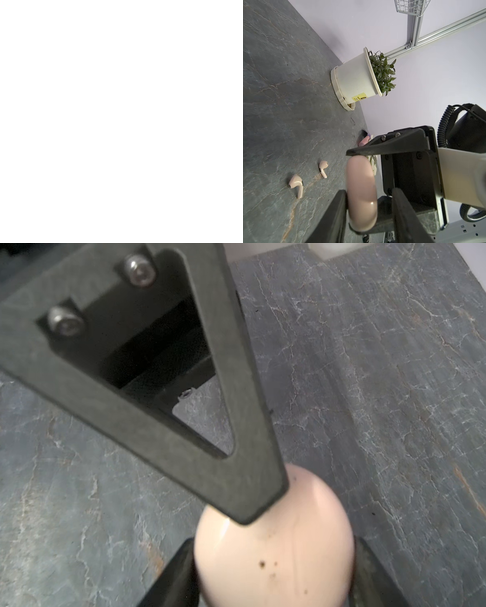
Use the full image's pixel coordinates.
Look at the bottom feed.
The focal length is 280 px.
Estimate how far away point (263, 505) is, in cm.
7.3
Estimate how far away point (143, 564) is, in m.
0.182
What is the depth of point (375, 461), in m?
0.252
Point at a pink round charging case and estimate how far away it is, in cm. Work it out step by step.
Location: (272, 571)
Edges: (205, 601), (349, 522)
Span in pixels = √((349 - 205)² + (601 - 522)²) = 164 px
True span ≈ 4.8 cm
Distance = focal length · true span / span in pixels = 280 · 4.8 / 164 = 8.2 cm
